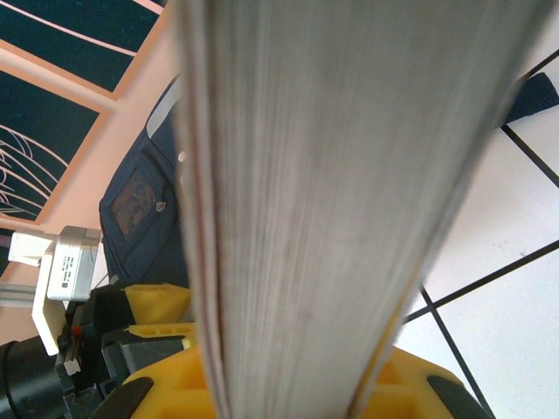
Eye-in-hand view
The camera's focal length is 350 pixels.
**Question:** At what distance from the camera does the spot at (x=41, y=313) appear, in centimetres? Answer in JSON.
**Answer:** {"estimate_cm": 21.2}

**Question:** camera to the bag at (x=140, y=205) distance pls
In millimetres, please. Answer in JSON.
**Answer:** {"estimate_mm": 463}

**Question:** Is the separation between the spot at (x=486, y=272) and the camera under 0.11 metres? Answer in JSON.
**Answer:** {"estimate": false}

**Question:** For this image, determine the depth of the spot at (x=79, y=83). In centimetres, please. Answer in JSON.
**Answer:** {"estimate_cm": 48.5}

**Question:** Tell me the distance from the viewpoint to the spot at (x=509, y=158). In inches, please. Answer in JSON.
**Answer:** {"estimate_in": 8.5}

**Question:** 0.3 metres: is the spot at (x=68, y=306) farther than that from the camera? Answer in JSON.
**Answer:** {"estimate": false}

